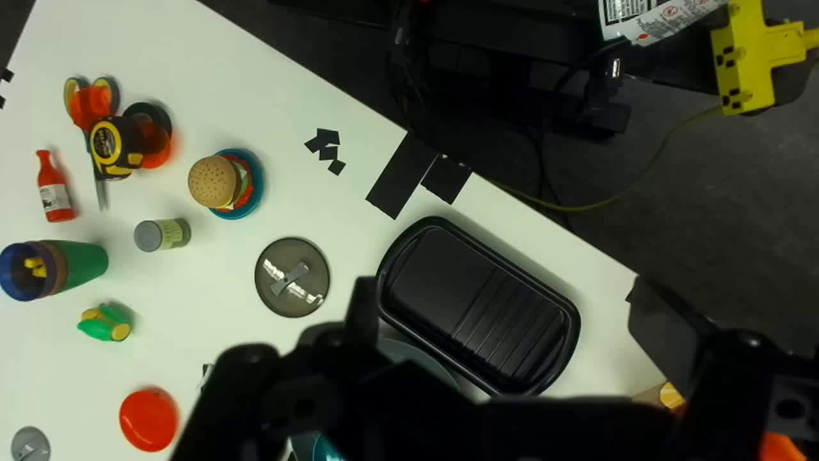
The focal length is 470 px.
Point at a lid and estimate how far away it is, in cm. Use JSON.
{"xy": [291, 264], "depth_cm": 65.7}
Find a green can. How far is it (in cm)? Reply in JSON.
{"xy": [163, 234], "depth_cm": 63.8}
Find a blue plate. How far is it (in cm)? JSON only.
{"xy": [228, 215], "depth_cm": 65.9}
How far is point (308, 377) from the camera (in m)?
0.111
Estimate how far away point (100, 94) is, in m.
0.692
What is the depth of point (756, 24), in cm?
45.2
